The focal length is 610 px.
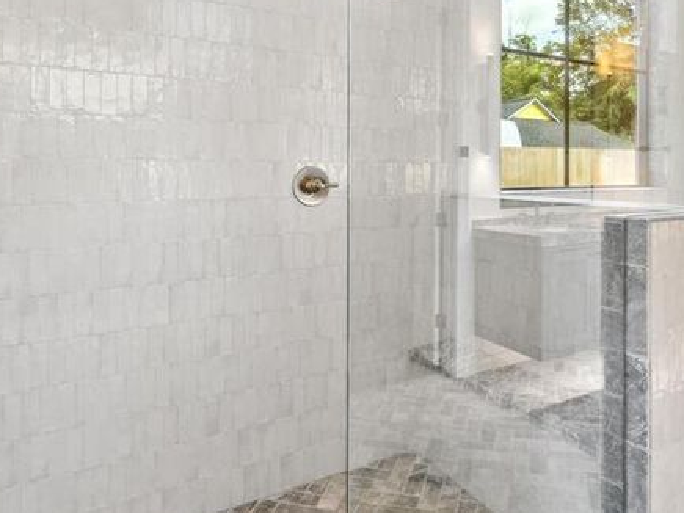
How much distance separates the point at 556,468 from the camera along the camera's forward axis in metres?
1.60

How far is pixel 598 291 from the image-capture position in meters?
1.46

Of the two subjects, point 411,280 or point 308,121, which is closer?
point 411,280

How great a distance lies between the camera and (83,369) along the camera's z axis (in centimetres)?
209

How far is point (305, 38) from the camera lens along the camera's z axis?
7.51 feet

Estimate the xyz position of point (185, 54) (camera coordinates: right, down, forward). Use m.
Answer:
(-0.52, -0.70, 2.10)

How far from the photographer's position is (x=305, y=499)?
7.86ft

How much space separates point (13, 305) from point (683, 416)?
189cm

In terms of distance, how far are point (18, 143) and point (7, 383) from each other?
718mm

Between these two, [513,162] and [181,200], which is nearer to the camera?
[513,162]

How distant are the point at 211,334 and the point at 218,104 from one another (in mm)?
819

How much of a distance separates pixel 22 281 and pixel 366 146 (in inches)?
45.4

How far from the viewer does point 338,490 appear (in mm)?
2458

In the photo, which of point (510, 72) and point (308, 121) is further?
point (308, 121)

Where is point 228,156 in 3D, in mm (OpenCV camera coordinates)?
(-395, -369, 2218)

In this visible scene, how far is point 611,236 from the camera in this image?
1414 millimetres

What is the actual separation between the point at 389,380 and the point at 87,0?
1.50 m

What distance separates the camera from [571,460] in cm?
157

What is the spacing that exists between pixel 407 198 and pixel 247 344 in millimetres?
985

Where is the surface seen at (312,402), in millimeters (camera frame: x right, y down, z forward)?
(-96, 557, 2468)

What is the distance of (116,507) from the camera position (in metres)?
2.18
